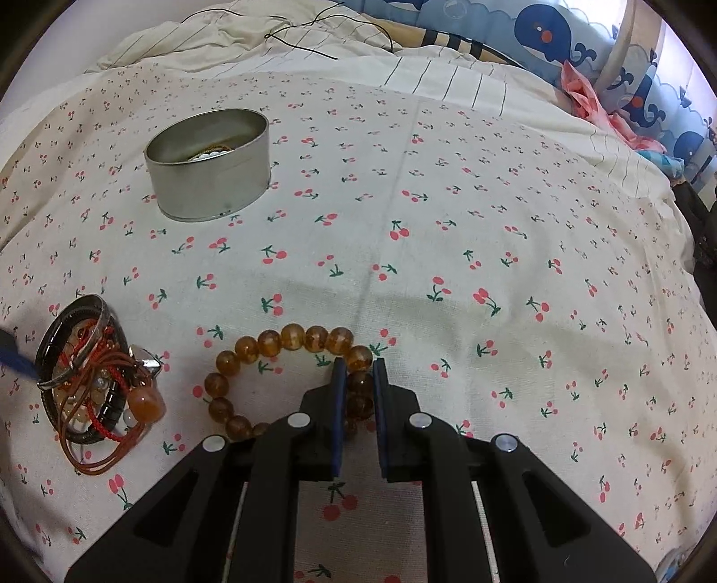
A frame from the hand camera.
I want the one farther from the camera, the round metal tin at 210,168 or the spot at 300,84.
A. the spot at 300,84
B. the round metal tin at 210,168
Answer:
A.
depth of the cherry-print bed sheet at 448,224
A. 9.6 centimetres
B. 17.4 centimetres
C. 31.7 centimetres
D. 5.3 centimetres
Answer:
B.
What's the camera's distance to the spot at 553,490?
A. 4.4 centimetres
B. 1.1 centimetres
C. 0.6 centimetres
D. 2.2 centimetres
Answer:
A.
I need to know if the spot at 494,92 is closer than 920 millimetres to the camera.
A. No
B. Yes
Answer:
B.
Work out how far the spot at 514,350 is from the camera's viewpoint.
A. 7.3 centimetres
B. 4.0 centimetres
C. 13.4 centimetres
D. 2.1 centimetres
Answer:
C.
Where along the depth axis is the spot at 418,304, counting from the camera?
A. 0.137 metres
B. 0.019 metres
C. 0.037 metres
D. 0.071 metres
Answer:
A.
